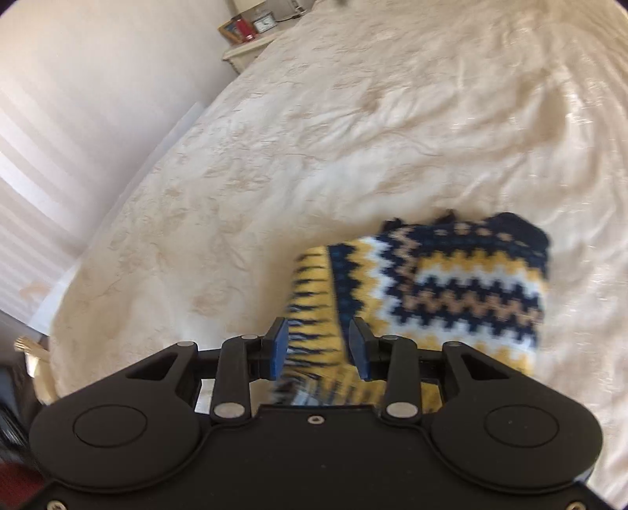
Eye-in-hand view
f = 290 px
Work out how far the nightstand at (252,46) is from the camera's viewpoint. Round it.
Approximately 125 centimetres.
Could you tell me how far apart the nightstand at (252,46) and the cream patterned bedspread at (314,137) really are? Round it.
The distance is about 132 centimetres.
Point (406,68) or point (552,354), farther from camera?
Point (406,68) is the more distant one.
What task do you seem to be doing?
Folding or handling a knitted garment
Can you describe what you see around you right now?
I see a bed covered with a cream, subtly patterned bedspread, with a knitted item in navy, yellow, white and tan lying on it in front of my black gripper with blue fingertips. In the background there is a pale bedside table with a few small items on it, next to a light striped wall or curtain.
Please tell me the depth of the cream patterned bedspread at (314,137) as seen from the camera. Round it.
Close to 41 centimetres.
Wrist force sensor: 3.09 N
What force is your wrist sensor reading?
3.09 N
